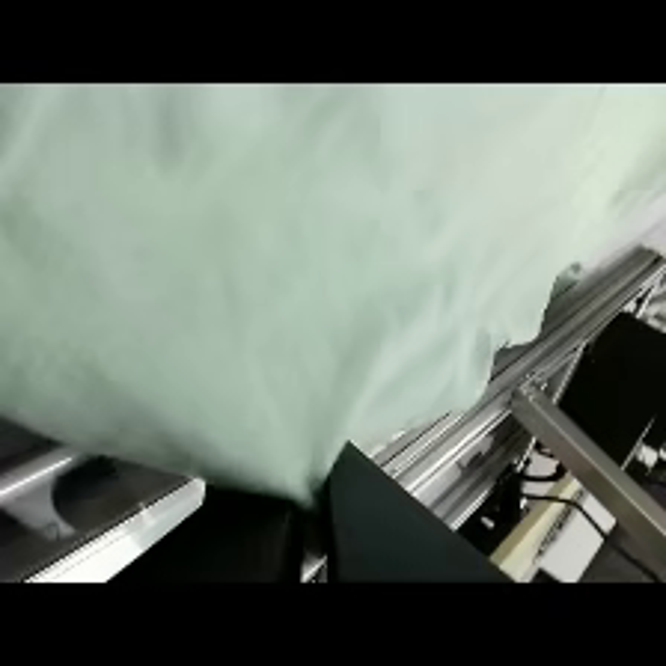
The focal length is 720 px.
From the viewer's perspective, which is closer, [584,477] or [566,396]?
[584,477]

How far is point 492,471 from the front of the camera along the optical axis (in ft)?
1.96

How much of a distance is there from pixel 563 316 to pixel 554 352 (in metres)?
0.04

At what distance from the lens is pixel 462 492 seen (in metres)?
0.57

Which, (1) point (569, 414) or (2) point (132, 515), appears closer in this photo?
(2) point (132, 515)

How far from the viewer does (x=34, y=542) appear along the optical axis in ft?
0.67

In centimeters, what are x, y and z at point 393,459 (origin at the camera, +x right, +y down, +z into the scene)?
(4.8, 6.5, 40.6)

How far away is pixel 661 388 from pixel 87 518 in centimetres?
49.3

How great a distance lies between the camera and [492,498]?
2.007ft

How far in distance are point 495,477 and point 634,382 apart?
0.14 m

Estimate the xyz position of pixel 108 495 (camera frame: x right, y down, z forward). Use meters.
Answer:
(-0.061, 0.046, 0.216)

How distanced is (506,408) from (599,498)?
0.08 meters

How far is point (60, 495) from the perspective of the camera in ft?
0.66

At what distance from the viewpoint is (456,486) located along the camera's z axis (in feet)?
1.85

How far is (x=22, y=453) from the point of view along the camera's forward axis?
187 mm

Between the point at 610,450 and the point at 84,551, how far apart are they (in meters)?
0.50

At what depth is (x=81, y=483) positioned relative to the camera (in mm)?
206

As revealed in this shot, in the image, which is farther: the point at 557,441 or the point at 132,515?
the point at 557,441

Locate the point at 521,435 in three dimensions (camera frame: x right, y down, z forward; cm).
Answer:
(18.3, 7.9, 61.7)

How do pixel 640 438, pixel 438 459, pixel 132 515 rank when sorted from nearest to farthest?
pixel 132 515
pixel 438 459
pixel 640 438

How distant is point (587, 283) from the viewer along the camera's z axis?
0.60m

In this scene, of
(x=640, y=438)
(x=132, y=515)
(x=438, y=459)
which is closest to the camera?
(x=132, y=515)

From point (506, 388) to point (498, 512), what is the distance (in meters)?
0.19
